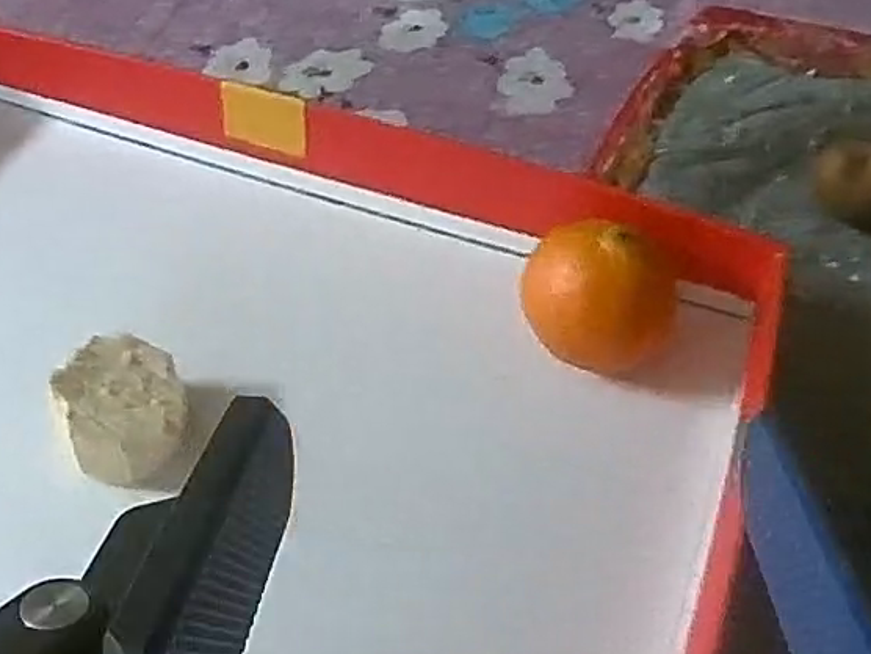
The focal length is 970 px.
Prompt: Quick one: in the image, is the beige chunk right of the orange at [600, 295] or left of it?
Response: left

Prompt: Relative to the photo, should the red-rimmed white tray at [370, 151] be pushed down or up so it arrives at the orange at [600, 295]?
Response: down

Prompt: Does the orange at [600, 295] stay within the width that fits between gripper fingers opened to 50 millimetres?
Response: yes

Prompt: In image coordinates, must the orange at [600, 295] move up or down to reach the beige chunk?
Response: down

